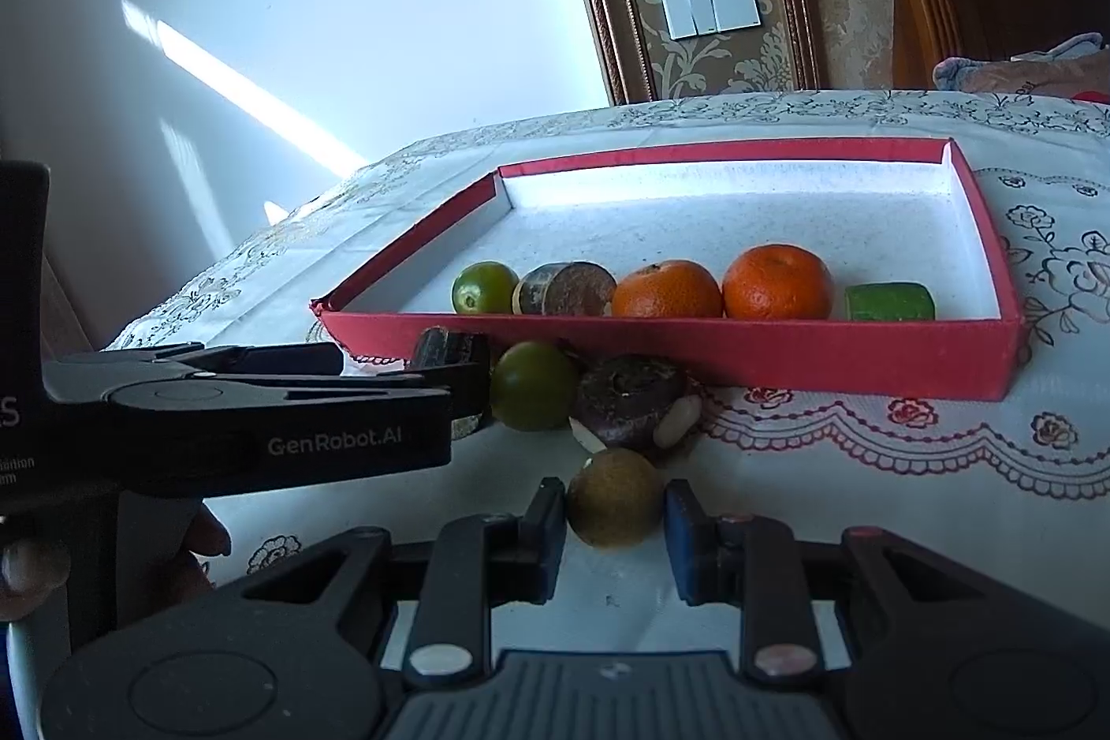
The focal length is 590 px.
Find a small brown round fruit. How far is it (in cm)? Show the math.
Location: (615, 498)
Edge pixels: (614, 448), (614, 547)
Size in pixels = 547 - 448 = 99 px
True size ≈ 2.4 cm
Distance from the camera = focal length · true size / size in pixels = 590 · 2.4 / 99 = 14.3 cm
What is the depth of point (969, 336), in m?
0.16
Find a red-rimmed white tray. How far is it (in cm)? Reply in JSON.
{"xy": [887, 210], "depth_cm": 29.7}
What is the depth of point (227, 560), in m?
0.19
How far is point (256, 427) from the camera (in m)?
0.11
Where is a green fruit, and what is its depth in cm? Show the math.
Location: (532, 380)
Edge pixels: (534, 341), (534, 431)
Size in pixels = 431 - 341 = 90 px
True size ≈ 3.2 cm
Distance from the camera = focal length · true size / size in pixels = 590 · 3.2 / 90 = 21.0 cm
